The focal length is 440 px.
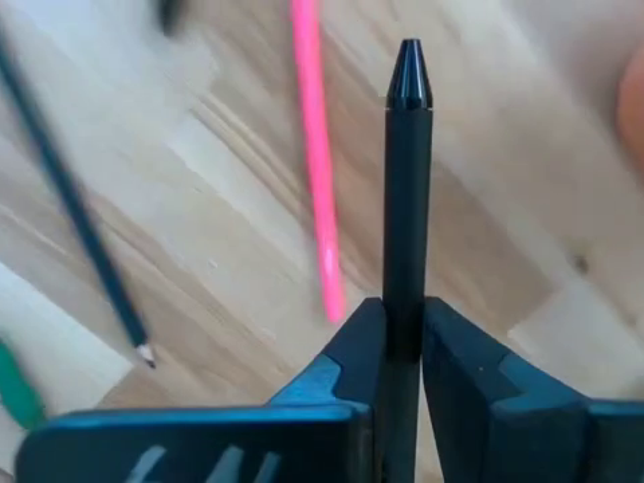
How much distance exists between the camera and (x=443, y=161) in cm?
18.1

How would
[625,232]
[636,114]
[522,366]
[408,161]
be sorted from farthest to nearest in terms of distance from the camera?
[625,232] → [636,114] → [408,161] → [522,366]

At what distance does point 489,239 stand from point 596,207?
0.050 metres

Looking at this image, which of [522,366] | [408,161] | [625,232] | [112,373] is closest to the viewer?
[522,366]

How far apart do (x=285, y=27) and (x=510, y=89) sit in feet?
0.310

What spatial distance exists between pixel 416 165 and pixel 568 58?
0.416 ft

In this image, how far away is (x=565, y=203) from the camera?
0.181m

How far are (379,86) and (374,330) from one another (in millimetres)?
122

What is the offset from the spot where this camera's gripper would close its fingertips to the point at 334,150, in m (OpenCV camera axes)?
(-0.016, -0.057, 0.075)

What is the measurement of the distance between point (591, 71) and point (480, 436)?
16.9 centimetres

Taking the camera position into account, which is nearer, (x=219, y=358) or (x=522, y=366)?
(x=522, y=366)

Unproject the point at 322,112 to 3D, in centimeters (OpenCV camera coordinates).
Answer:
(0.1, -5.3, 17.9)

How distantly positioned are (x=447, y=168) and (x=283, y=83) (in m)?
0.076

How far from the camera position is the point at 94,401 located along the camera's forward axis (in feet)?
0.707

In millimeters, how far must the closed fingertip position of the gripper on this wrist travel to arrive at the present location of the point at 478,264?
96

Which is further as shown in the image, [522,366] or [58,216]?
[58,216]

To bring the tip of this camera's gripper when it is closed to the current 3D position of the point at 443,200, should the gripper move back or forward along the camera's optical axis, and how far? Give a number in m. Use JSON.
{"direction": "forward", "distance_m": 0.077}

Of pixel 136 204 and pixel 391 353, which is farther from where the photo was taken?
pixel 136 204

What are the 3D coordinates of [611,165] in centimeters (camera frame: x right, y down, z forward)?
(12.5, -3.3, 17.6)

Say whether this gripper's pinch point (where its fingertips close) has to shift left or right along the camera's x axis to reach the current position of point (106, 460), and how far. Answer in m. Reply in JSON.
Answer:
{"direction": "left", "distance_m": 0.040}

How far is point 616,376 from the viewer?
0.197 meters

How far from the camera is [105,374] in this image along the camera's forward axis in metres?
0.212

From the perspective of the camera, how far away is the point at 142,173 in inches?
7.46

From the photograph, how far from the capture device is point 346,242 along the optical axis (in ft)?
0.627

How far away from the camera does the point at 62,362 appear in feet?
0.694

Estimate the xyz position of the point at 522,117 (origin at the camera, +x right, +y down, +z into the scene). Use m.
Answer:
(0.084, -0.052, 0.175)

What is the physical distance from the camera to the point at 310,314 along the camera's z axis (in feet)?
0.655
